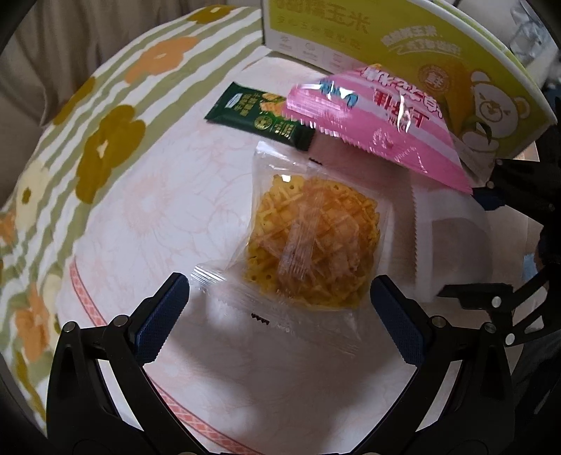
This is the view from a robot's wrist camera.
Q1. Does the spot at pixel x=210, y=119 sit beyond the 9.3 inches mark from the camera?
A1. no

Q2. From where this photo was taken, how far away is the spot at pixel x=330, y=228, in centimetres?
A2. 14.0

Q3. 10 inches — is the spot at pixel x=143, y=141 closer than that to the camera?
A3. no

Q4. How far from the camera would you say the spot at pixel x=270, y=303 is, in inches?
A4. 5.4

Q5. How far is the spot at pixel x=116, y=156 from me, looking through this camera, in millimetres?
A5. 395

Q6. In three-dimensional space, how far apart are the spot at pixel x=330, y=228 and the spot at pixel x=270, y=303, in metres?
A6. 0.064

